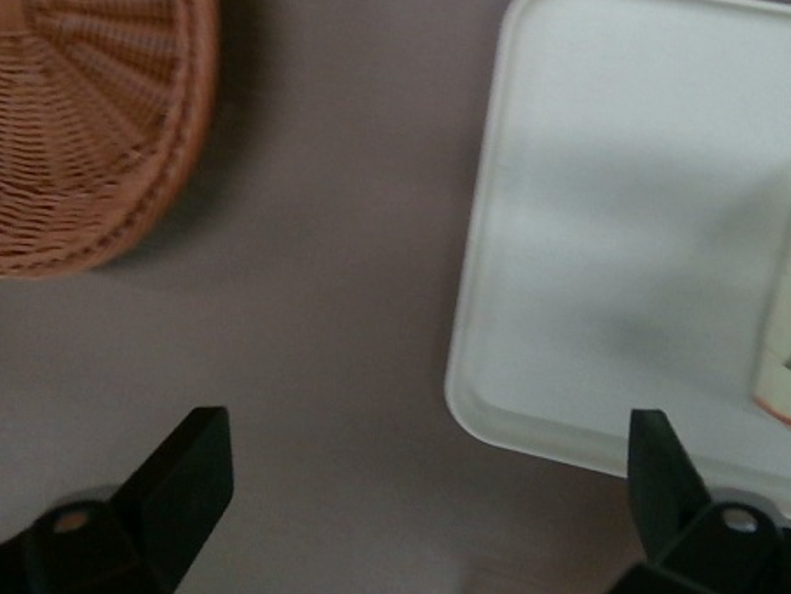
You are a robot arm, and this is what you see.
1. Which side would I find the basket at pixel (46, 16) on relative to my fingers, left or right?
Left
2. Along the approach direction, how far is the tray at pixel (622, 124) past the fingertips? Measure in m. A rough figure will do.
Roughly 0.19 m
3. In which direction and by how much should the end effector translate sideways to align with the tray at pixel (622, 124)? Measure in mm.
83 mm right
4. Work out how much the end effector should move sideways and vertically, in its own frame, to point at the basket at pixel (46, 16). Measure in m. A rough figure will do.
0.23 m left, then 0.12 m up
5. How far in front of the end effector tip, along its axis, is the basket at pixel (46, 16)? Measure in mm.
Roughly 234 mm
